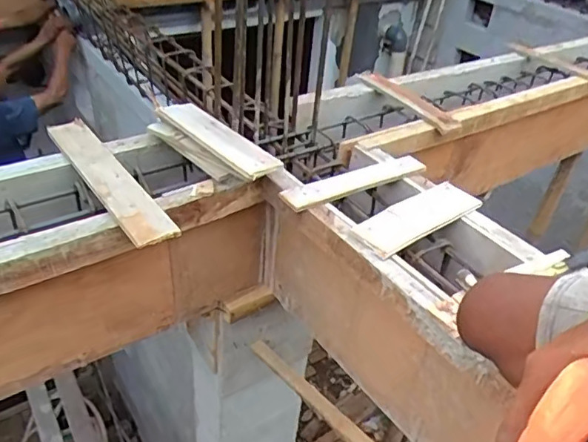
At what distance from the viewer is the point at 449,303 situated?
0.794 m

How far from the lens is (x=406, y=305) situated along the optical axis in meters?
0.836

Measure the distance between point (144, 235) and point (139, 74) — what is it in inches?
48.21

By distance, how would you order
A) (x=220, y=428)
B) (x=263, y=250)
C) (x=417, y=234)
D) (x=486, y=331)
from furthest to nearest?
(x=220, y=428) > (x=263, y=250) > (x=417, y=234) > (x=486, y=331)

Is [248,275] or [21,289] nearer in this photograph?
[21,289]

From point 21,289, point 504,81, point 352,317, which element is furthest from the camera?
point 504,81

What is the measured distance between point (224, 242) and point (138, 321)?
0.766 ft

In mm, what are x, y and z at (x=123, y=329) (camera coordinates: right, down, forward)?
(-339, 216, 1055)

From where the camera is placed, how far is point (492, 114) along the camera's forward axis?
141.0 centimetres

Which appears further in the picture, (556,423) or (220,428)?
(220,428)

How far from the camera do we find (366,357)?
1.018m

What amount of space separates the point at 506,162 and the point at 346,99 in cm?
60.7

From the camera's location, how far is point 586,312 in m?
0.557

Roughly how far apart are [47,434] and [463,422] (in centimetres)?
188.8

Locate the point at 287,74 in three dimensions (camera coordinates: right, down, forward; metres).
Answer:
(-0.014, -0.324, 1.174)

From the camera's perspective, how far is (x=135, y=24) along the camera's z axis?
1948 mm

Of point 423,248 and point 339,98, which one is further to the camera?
point 339,98

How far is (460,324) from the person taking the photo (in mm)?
665

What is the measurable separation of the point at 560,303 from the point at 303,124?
0.812 meters

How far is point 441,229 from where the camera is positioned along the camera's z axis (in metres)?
0.980

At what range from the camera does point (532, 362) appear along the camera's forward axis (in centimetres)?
32.2

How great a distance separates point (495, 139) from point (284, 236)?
78.3 cm

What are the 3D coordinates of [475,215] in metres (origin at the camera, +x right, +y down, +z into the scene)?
(0.342, -0.010, 1.002)
